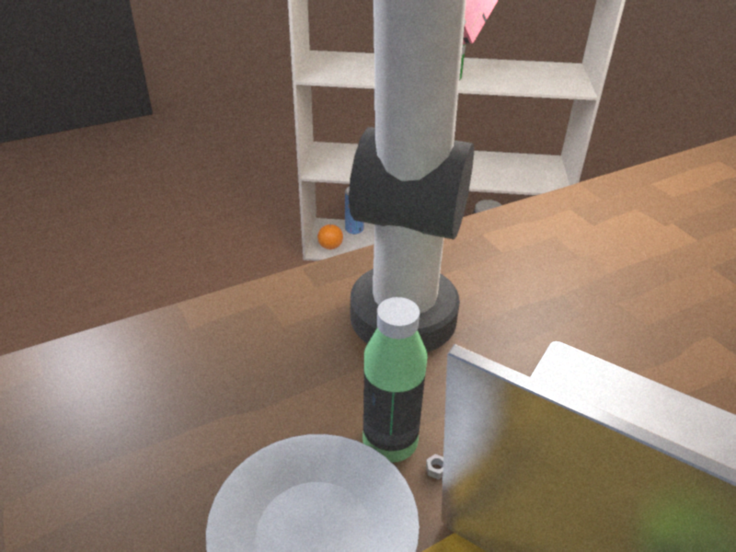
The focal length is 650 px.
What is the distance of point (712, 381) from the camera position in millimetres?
615

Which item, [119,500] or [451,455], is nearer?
[451,455]

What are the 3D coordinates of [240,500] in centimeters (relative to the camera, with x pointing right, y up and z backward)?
(-9.7, -17.1, -49.4)

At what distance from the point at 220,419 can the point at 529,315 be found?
33.1cm

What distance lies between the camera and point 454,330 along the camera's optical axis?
0.650m

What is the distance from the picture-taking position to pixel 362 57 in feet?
5.137

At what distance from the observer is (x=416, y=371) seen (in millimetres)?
478

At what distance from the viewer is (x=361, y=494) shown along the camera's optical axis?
20.00 inches

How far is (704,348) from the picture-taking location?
64.9 cm

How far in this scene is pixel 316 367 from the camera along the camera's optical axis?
2.033 ft

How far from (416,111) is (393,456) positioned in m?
0.276

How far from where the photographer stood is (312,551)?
0.473m

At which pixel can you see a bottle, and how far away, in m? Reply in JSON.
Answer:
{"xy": [394, 381], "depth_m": 0.476}

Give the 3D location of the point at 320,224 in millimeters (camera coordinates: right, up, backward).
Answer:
(-137, 148, -1881)

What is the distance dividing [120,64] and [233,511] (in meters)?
2.155

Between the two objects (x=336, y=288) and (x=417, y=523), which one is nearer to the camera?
(x=417, y=523)

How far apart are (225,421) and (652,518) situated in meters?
0.359

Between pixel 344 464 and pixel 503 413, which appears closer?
pixel 503 413

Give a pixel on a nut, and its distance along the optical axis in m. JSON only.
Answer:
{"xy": [431, 470], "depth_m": 0.523}
